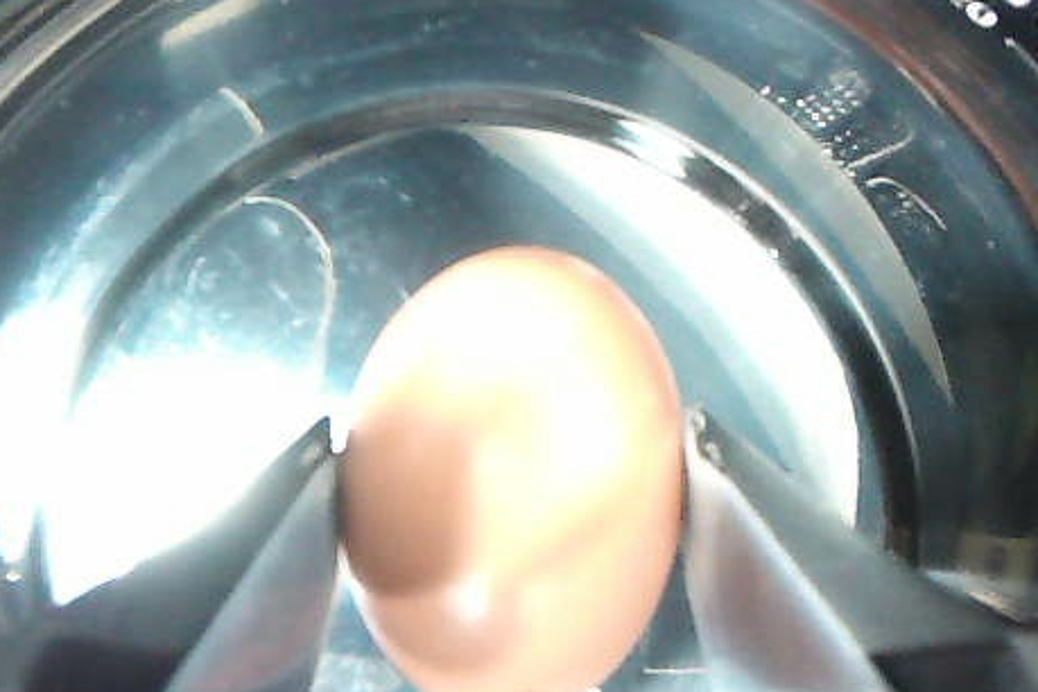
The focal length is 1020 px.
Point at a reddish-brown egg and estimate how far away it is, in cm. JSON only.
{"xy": [507, 410], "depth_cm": 11.0}
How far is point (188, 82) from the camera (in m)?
0.16
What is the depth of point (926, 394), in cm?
17.5
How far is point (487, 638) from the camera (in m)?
0.11
